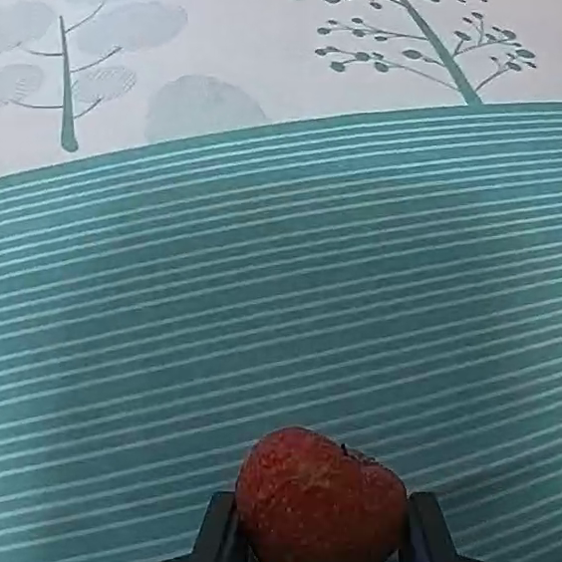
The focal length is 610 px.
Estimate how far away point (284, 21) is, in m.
0.187
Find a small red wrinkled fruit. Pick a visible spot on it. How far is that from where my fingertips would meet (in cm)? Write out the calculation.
Where the fingertips would meet: at (311, 517), depth ≈ 13.1 cm
Small red wrinkled fruit: at (323, 507), depth ≈ 10.2 cm
Forward = object depth − fingertip depth = 10.2 − 13.1 = -2.9 cm
Right of the fingertips ≈ 0.2 cm
Down from the fingertips ≈ -0.9 cm
Straight-line distance = √(forward² + right² + down²) = √((-2.9)² + 0.2² + (-0.9)²) = 3.0 cm
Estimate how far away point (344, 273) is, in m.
0.154
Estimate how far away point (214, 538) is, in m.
0.101
